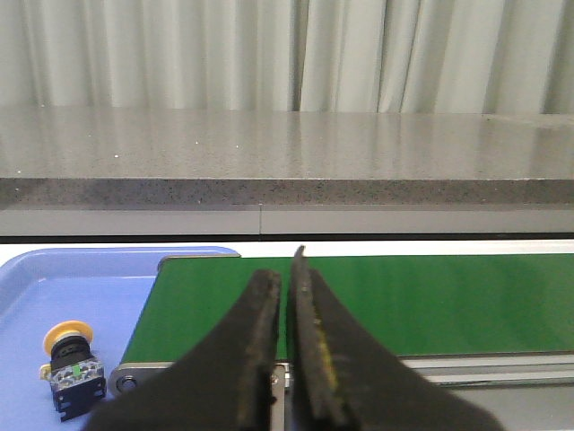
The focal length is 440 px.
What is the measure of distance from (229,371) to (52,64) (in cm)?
119.1

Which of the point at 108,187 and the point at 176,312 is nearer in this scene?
the point at 176,312

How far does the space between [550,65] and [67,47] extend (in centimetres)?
117.2

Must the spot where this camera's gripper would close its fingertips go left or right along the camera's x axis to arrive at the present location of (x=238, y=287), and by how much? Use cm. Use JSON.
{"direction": "left", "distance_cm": 4.3}

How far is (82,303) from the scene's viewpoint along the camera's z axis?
0.472 m

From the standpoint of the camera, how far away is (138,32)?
1035mm

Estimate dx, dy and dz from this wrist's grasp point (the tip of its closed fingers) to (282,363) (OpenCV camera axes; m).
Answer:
(-0.003, 0.080, 0.188)

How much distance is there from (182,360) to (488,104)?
1243 mm

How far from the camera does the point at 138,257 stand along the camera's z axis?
52.2 cm

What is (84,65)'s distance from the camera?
1066mm

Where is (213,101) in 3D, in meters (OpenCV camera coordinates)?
(-0.184, -0.236, 1.096)

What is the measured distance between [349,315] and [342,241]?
0.543 meters

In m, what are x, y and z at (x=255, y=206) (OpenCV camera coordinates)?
(-0.045, 0.012, 0.611)

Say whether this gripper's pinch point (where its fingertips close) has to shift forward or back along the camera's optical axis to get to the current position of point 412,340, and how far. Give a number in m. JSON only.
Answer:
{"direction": "forward", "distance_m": 0.207}

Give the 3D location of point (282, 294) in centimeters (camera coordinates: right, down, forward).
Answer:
(-0.4, 8.1, 36.9)

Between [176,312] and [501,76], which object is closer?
[176,312]

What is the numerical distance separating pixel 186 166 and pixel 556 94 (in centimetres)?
101.1

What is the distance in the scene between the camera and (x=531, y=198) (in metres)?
0.614

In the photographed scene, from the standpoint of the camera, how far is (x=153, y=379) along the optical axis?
6.2 cm

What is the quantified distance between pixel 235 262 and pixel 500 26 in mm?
988

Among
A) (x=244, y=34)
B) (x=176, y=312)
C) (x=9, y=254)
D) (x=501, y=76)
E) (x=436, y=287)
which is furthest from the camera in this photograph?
(x=501, y=76)

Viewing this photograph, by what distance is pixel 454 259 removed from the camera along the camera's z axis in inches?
17.33

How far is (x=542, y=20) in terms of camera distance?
42.71 inches

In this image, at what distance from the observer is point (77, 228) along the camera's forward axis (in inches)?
24.05

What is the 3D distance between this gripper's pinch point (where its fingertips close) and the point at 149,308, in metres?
0.275

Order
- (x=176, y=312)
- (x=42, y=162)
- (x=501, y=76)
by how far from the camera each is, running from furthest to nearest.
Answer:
(x=501, y=76) → (x=42, y=162) → (x=176, y=312)

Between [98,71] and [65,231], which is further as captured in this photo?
[98,71]
